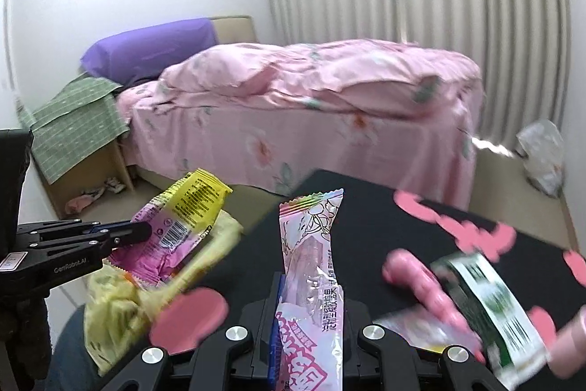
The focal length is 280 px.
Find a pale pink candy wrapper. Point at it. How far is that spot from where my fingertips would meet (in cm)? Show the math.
Where the fingertips would meet: pixel (306, 289), depth: about 12.9 cm
Pale pink candy wrapper: pixel (310, 264), depth: about 10.6 cm
Ahead = object depth - fingertip depth = 10.6 - 12.9 = -2.3 cm
Right of the fingertips: about 0.1 cm
Down from the fingertips: about -1.7 cm
Distance = sqrt(ahead^2 + right^2 + down^2) = sqrt((-2.3)^2 + 0.1^2 + (-1.7)^2) = 2.9 cm
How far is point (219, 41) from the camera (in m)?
1.94
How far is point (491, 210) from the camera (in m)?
1.16
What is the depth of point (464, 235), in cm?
34.5
